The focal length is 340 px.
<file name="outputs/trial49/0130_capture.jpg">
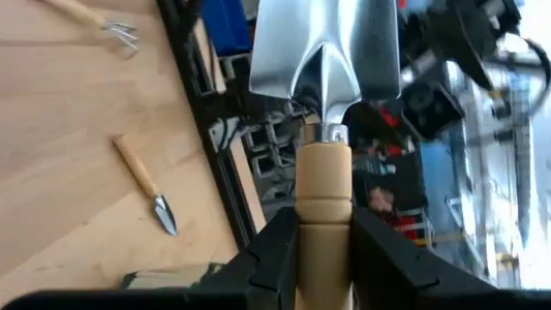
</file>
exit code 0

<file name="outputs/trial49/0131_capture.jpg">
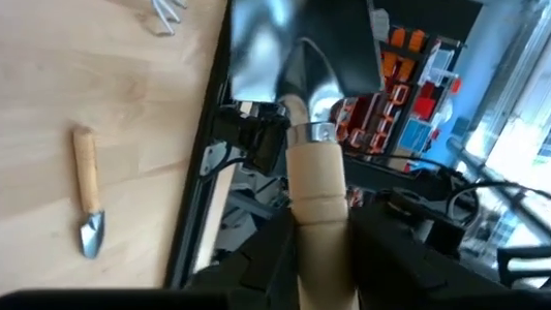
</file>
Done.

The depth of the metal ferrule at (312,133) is 3.9 inches.
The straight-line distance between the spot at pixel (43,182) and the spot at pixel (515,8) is 198.8 inches.
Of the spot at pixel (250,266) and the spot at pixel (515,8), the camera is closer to the spot at pixel (250,266).
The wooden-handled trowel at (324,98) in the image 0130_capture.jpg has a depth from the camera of 4.0 inches.
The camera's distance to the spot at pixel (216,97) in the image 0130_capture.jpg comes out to 24.9 inches.
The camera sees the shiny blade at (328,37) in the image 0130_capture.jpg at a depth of 4.0 inches.
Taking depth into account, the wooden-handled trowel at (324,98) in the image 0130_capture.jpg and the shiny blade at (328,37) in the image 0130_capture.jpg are 0.7 inches apart.
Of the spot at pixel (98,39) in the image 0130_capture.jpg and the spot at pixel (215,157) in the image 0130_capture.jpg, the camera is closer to the spot at pixel (98,39) in the image 0130_capture.jpg.
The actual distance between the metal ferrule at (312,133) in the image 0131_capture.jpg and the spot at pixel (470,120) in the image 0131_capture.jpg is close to 190.9 inches.
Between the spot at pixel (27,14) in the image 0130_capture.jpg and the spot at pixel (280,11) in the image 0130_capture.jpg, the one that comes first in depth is the spot at pixel (280,11) in the image 0130_capture.jpg.
